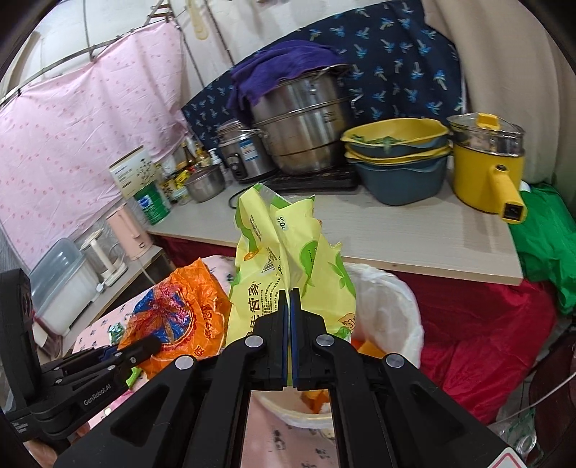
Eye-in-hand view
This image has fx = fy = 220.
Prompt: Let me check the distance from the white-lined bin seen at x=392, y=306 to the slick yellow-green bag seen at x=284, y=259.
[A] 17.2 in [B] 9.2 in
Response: [B]

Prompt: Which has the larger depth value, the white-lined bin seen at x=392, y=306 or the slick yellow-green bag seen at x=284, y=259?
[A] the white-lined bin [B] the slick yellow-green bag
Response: [A]

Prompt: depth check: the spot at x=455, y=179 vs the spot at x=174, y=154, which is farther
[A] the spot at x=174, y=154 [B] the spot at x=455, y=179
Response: [A]

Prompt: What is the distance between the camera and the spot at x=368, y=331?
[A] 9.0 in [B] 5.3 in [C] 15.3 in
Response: [C]

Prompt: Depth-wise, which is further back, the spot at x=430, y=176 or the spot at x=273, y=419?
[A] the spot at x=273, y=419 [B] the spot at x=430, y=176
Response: [B]

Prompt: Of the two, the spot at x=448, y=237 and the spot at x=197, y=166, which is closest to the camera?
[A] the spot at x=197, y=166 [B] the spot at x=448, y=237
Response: [B]

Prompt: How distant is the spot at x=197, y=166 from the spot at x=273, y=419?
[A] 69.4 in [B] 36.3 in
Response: [B]

